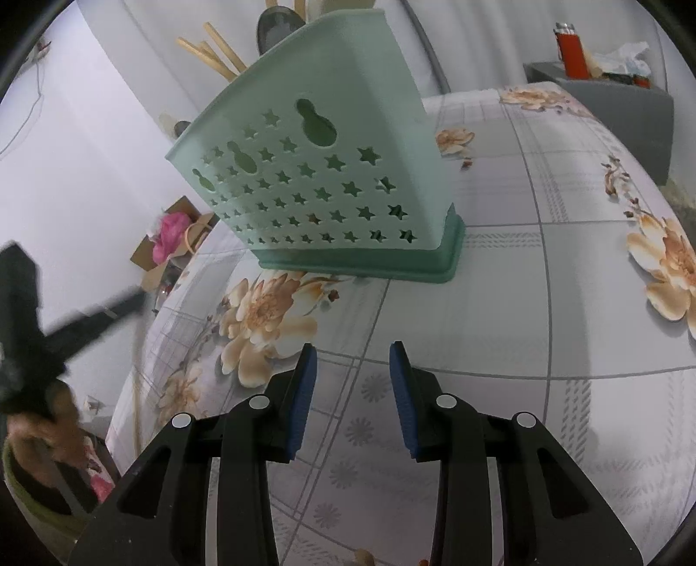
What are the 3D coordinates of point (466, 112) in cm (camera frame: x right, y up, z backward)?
(14.8, 23.0, -27.8)

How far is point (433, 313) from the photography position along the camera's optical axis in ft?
0.45

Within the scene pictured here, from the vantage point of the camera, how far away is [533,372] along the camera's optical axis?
93 mm

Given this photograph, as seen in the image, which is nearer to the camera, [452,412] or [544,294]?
[452,412]

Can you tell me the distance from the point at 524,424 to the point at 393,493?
0.214ft

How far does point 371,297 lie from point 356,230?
42 millimetres

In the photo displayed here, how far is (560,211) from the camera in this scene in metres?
0.13

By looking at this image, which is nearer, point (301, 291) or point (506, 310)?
point (506, 310)

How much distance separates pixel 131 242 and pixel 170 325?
51.84 inches

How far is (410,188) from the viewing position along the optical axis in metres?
0.10

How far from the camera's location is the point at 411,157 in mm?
96

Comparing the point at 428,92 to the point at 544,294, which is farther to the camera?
the point at 428,92

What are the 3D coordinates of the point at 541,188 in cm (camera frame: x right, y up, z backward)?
(13.3, 7.0, -14.9)

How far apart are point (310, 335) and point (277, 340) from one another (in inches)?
1.10

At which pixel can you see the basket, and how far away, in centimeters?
[314,183], 12.6 centimeters

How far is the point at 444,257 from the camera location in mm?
136

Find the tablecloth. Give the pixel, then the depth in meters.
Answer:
(500, 305), 0.120 meters

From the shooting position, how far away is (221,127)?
109 mm

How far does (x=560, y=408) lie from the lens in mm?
77
